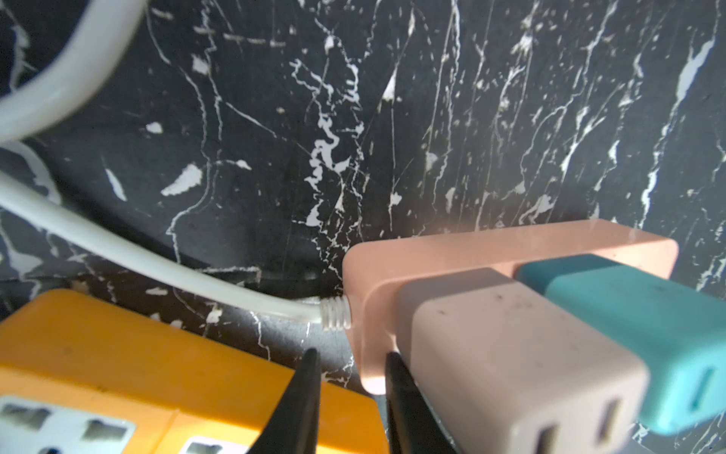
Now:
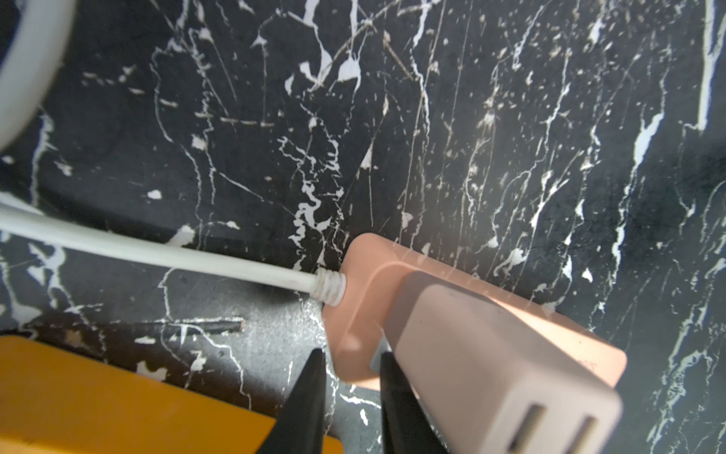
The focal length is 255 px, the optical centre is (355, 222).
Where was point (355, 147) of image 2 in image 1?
[377, 74]
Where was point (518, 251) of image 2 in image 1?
[546, 197]
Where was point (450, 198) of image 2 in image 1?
[479, 137]
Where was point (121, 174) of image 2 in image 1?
[114, 102]
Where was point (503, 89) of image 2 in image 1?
[544, 6]
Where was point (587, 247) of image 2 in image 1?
[616, 194]
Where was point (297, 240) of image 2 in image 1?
[314, 182]
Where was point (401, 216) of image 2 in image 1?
[425, 157]
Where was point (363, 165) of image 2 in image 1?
[385, 96]
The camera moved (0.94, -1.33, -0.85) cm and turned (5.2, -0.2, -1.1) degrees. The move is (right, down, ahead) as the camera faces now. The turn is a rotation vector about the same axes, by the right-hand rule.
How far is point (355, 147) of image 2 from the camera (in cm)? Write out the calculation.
In image 1: (377, 74)
Lens distortion: small, but non-square pixels can throw off triangulation
Depth by eye ≈ 10.9 cm
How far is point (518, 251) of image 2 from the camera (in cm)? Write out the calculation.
In image 1: (546, 197)
Lens distortion: small
Without the rotation = (546, 197) rotated by (-5.2, 0.2, 1.1) degrees = (547, 224)
Parallax in x = 547 - 518 = 29 px
Pixels from centre = 547 - 355 = 192 px
Depth = (focal length · move right - pixels from centre · move ahead) / parallax = (255 · 0.94 - 192 · (-0.85)) / 29 = (239.7 - (-163.2)) / 29 = 402.9 / 29 = 13.9 cm
